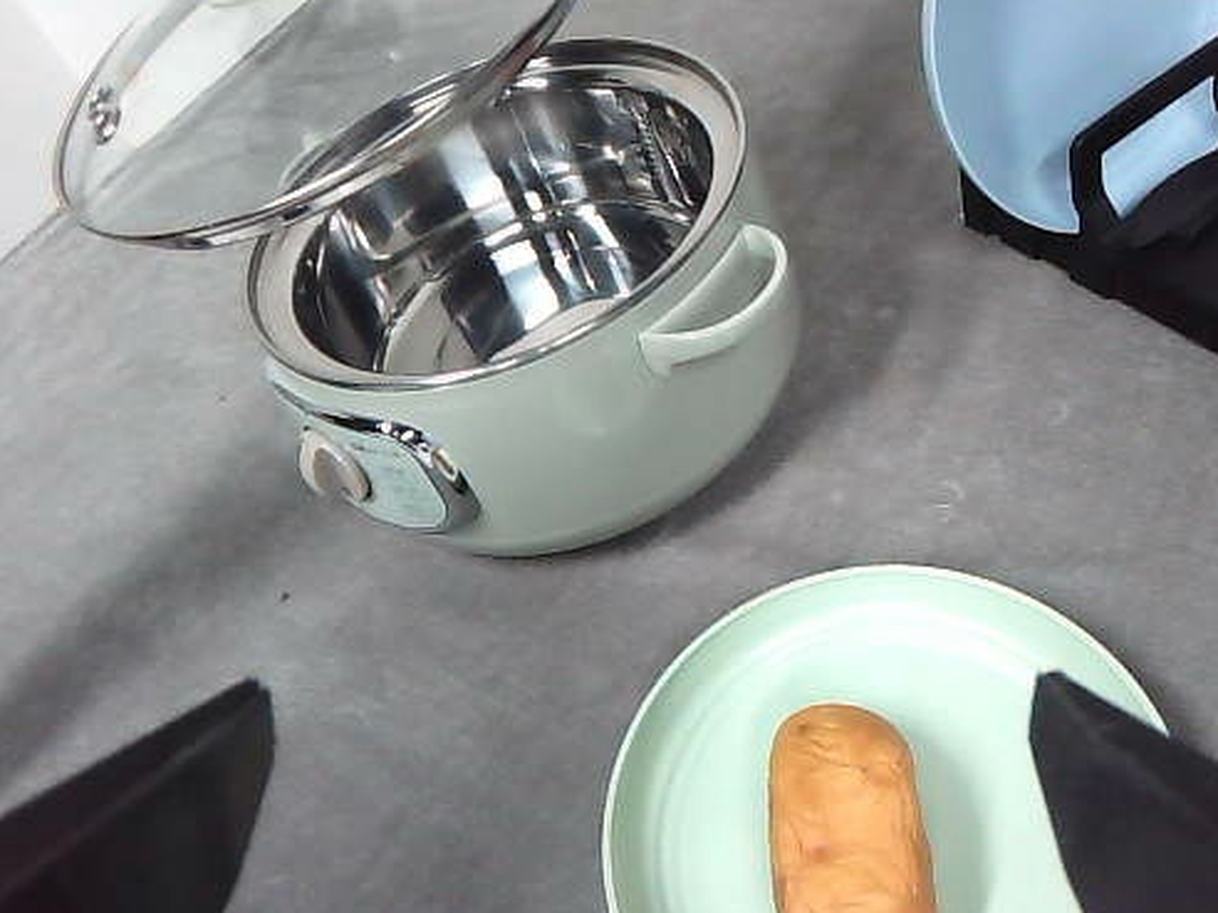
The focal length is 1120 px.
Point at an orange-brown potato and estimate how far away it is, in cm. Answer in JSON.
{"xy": [852, 842], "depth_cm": 35.5}
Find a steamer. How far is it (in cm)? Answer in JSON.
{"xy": [585, 424], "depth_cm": 45.0}
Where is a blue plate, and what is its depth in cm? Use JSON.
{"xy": [1102, 28], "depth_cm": 53.5}
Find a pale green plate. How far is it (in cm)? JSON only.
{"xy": [706, 773], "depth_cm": 43.2}
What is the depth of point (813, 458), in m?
0.528
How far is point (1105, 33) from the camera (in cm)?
53.7
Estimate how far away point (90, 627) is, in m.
0.594
